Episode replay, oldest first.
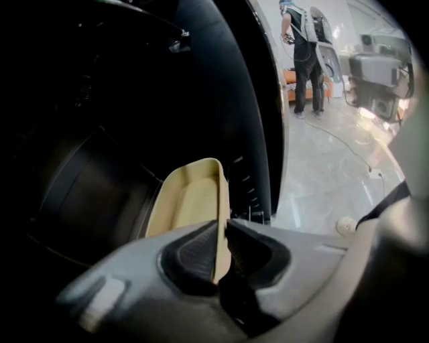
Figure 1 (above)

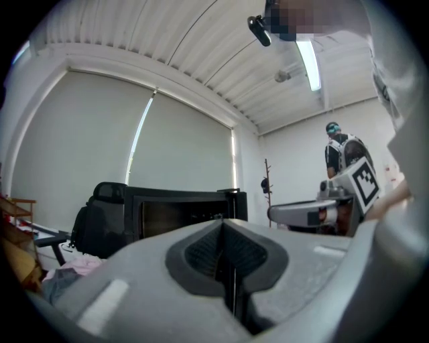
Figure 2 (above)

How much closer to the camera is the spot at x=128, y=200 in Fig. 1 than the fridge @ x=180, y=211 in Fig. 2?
13.9 inches.
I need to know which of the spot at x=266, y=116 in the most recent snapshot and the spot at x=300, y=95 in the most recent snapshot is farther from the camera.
The spot at x=266, y=116 in the most recent snapshot.
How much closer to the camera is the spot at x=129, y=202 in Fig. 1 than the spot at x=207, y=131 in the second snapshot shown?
64.9 inches.
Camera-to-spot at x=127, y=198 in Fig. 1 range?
8.8 inches.
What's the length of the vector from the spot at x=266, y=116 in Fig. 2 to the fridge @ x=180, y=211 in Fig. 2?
114.0 inches.
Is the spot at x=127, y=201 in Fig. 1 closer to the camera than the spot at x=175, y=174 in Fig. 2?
Yes.
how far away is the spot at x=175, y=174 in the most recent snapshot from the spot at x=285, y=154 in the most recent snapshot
102.4 inches.
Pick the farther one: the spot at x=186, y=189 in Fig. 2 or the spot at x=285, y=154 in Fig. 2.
The spot at x=285, y=154 in Fig. 2.
